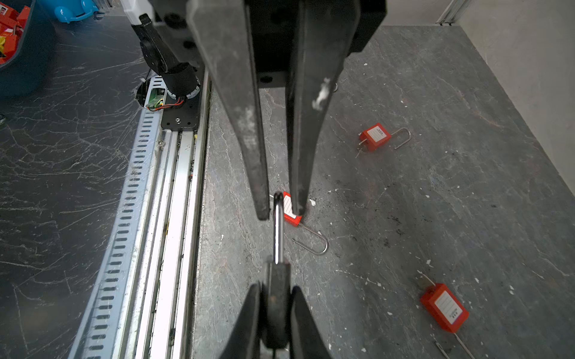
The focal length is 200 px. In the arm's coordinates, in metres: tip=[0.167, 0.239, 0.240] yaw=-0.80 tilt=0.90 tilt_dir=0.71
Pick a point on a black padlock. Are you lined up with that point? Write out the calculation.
Black padlock: pixel (275, 306)
Where the gripper would land if it went straight down: (272, 295)
Offset right in the image ≈ 0.000 m
Offset up in the image ≈ -0.003 m
Image right, in the arm's axes = (cos(yaw), sin(yaw)) = (cos(-0.80), sin(-0.80)) = (0.697, -0.717)
Image up, in the arm's axes = (-sin(yaw), cos(yaw)) = (0.717, 0.697)
Move = offset right × image right + offset up × image up = 0.000 × (0.697, -0.717) + (-0.003) × (0.717, 0.697) = (-0.002, -0.002) m
Goal = tip + move = (0.167, 0.239) + (-0.002, -0.002) = (0.165, 0.237) m
Length of the move = √((-0.002)² + (-0.002)²) = 0.003 m
Lined up (within 0.02 m)? 0.003 < 0.02, so yes
